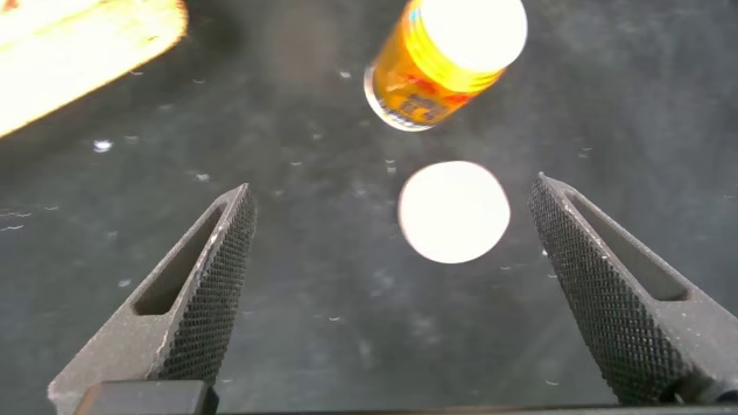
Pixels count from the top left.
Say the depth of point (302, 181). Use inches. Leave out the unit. 9.8
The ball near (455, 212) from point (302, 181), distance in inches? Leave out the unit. 4.0
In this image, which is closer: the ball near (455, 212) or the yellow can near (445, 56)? yellow can
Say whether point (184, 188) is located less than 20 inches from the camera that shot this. yes
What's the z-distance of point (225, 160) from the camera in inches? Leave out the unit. 9.3
